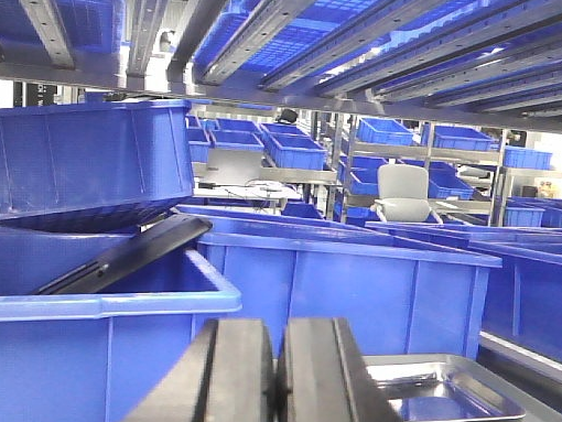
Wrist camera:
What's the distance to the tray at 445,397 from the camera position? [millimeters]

775 millimeters

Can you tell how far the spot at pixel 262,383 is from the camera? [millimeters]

97 millimeters

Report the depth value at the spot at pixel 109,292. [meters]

0.778 meters

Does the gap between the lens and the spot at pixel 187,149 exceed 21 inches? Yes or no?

yes

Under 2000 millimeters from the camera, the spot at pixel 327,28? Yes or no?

yes

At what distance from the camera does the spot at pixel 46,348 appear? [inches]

17.4 inches

